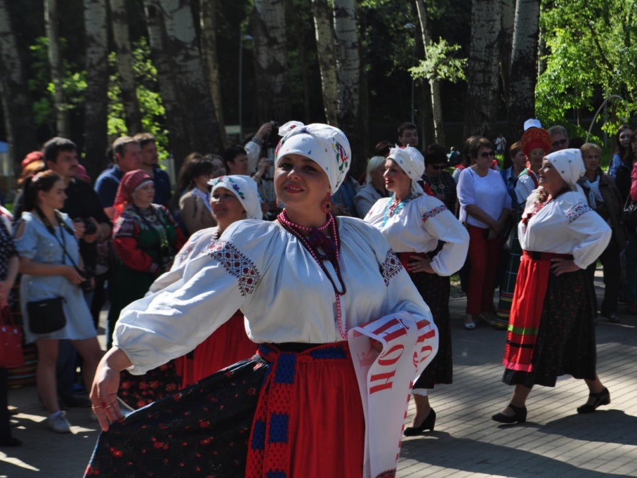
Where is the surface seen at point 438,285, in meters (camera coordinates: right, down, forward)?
(0.85, 0.33, 6.93)

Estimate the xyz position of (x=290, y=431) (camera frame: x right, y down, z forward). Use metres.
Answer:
(-0.10, 0.71, 3.61)

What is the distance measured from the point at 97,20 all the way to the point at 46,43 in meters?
13.3

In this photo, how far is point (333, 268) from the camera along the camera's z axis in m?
3.70

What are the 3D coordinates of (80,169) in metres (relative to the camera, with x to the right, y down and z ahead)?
(-2.07, -0.61, 8.56)

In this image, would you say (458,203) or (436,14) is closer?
(458,203)

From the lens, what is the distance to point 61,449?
21.4 feet

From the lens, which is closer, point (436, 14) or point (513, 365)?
point (513, 365)

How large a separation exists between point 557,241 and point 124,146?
155 inches

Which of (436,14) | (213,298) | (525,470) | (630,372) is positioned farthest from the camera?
(436,14)

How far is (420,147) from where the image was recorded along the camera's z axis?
47.4 m

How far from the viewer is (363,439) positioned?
3707 millimetres

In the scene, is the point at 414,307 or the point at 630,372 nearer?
the point at 414,307

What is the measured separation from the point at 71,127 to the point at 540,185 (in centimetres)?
3997

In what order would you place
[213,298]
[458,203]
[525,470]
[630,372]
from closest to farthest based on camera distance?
1. [213,298]
2. [525,470]
3. [630,372]
4. [458,203]

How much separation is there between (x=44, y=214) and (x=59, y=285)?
52 cm

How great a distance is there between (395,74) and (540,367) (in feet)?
143

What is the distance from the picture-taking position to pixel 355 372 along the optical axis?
3673 mm

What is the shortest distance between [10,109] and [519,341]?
482 inches

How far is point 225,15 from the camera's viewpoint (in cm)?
4452

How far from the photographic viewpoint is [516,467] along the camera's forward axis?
5.98 m

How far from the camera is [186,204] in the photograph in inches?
312

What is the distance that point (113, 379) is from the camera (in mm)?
3308
